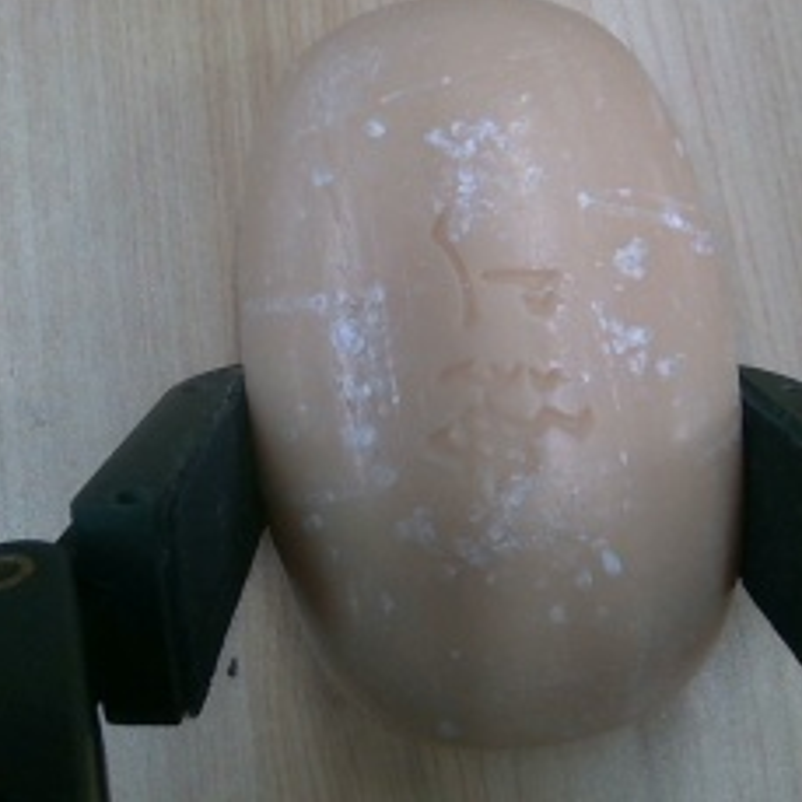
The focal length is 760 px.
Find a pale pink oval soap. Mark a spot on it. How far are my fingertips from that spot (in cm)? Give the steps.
Where the fingertips would meet: pixel (485, 439), depth ≈ 11.2 cm
Pale pink oval soap: pixel (485, 316), depth ≈ 7.1 cm
Forward = object depth - fingertip depth = 7.1 - 11.2 = -4.1 cm
Right of the fingertips ≈ -0.3 cm
Down from the fingertips ≈ -1.4 cm
Distance = sqrt(forward^2 + right^2 + down^2) = sqrt((-4.1)^2 + (-0.3)^2 + (-1.4)^2) = 4.3 cm
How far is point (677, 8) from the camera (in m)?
0.111
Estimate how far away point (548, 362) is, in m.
0.071
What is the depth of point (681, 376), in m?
0.075
